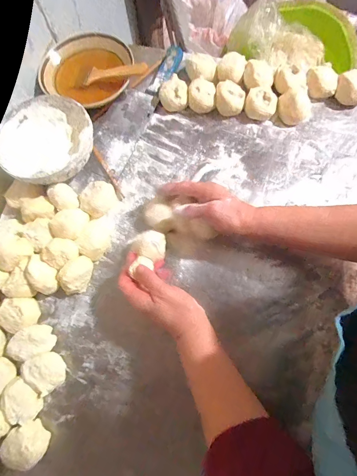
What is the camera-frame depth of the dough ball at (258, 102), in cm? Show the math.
Opposite edges: (260, 86), (260, 121)
True span across the line of sight ≈ 6.1 cm
Span in pixels = 121 - 86 = 35 px
Focal length ≈ 280 px
Depth = focal length · true span / span in pixels = 280 · 6.1 / 35 = 48.8 cm
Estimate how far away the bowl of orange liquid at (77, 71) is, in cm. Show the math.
Opposite edges: (41, 63), (134, 63)
True span across the line of sight ≈ 16.9 cm
Span in pixels = 134 - 41 = 93 px
Depth = focal length · true span / span in pixels = 280 · 16.9 / 93 = 50.9 cm
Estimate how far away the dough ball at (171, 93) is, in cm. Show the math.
Opposite edges: (174, 73), (174, 112)
True span across the line of sight ≈ 7.0 cm
Span in pixels = 112 - 73 = 39 px
Depth = focal length · true span / span in pixels = 280 · 7.0 / 39 = 50.3 cm
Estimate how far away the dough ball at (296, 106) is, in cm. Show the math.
Opposite edges: (294, 87), (294, 126)
True span across the line of sight ≈ 6.7 cm
Span in pixels = 126 - 87 = 39 px
Depth = focal length · true span / span in pixels = 280 · 6.7 / 39 = 48.1 cm
